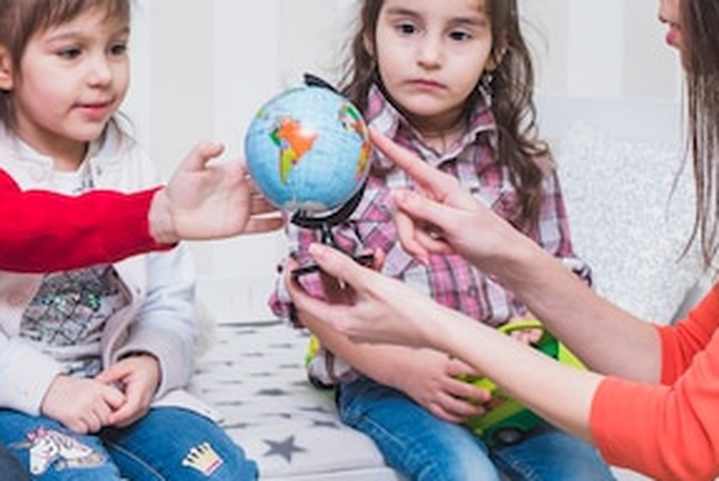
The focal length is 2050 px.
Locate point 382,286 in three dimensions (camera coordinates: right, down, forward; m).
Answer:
(0.02, 0.04, 1.64)

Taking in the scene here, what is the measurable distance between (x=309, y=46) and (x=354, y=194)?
129cm

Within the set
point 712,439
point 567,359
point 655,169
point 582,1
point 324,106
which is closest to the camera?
point 712,439

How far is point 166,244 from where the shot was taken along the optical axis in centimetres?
204

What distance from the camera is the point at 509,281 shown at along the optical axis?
5.89 feet

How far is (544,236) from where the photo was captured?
2281 mm

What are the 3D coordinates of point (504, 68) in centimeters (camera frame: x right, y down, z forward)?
(16, -19, 232)

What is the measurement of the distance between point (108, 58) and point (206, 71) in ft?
3.11

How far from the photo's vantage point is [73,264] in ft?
6.72

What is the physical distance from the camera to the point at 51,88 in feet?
6.98

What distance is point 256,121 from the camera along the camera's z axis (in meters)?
1.88

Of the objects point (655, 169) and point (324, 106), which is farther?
point (655, 169)

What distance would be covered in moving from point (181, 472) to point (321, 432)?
0.72 ft

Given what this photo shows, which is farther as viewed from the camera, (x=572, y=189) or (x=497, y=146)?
(x=572, y=189)

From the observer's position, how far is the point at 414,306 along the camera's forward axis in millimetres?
1628

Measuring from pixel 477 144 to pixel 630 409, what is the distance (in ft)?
2.72

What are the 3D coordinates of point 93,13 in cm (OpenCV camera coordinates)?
(-28, -24, 215)

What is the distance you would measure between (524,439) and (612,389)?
678mm

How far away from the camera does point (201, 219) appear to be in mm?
2003

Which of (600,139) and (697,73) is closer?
(697,73)

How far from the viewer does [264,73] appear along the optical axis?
3135mm

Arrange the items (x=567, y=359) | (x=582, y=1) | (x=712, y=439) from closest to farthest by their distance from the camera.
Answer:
(x=712, y=439) < (x=567, y=359) < (x=582, y=1)

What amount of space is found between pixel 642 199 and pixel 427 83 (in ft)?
1.65
